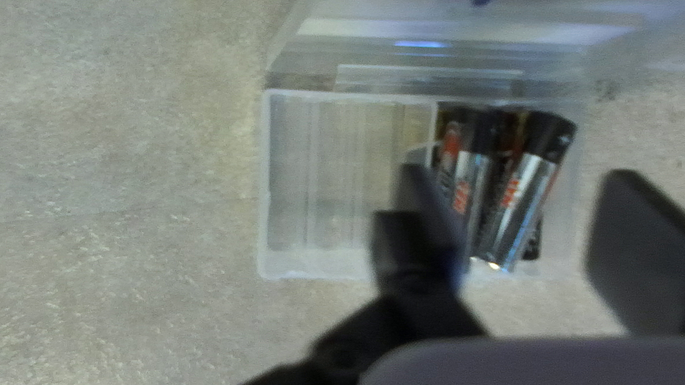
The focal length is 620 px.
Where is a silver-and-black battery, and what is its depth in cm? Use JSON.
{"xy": [549, 131], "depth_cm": 18.3}
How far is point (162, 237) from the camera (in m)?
0.20
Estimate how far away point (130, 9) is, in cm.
19.5
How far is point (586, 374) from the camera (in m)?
0.07
